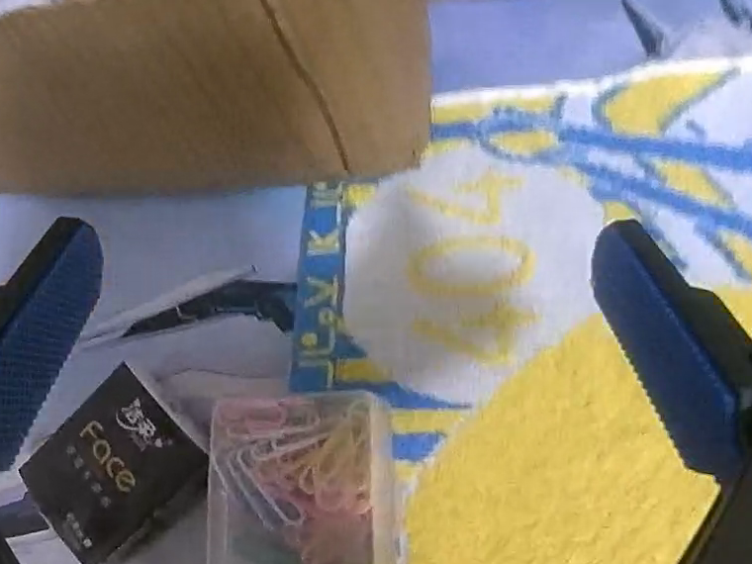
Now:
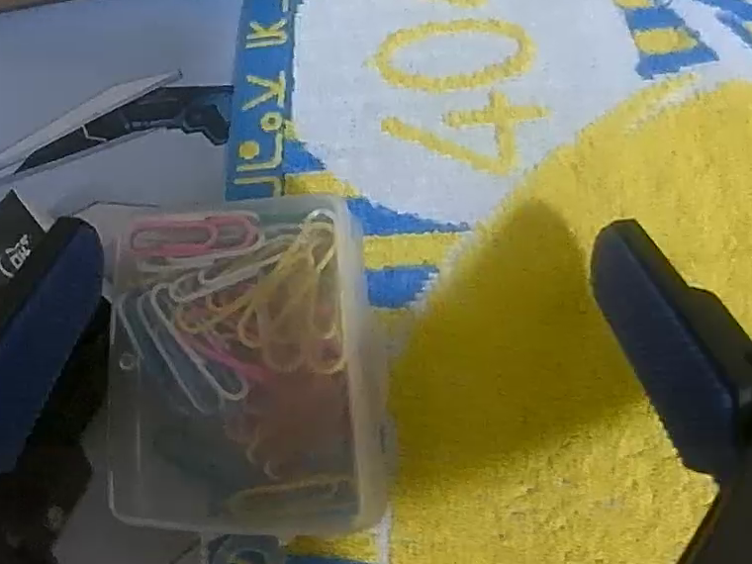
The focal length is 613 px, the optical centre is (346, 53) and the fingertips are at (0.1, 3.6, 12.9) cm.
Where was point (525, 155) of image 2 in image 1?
[519, 352]
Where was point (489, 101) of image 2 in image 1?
[494, 307]
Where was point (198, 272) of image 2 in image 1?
[271, 440]
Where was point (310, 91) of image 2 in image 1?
[356, 292]
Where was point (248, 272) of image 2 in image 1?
[308, 442]
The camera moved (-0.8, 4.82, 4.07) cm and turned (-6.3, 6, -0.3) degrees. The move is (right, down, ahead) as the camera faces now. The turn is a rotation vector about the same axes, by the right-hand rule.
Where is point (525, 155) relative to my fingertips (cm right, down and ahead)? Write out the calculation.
Same point in image 1: (519, 352)
Lens distortion: too large to triangulate
Depth by eye ≈ 13.7 cm
Right of the camera ≈ 4.2 cm
Down from the camera ≈ 2.4 cm
Offset = (right, down, depth) - fingertips = (4.2, 2.4, 13.7) - (0.1, 3.6, 12.9) = (4.1, -1.2, 0.8) cm
Between the fingers? maybe
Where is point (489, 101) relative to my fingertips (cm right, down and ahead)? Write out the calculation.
Same point in image 1: (494, 307)
Lens distortion: too large to triangulate
Depth by eye ≈ 14.7 cm
Right of the camera = (x - centre x) * depth / focal length = (489 - 346) * 14.7 / 613 = 3.4 cm
Down from the camera = (y - centre y) * depth / focal length = (101 - 53) * 14.7 / 613 = 1.2 cm
Offset = (right, down, depth) - fingertips = (3.4, 1.2, 14.7) - (0.1, 3.6, 12.9) = (3.3, -2.4, 1.8) cm
Between the fingers? no
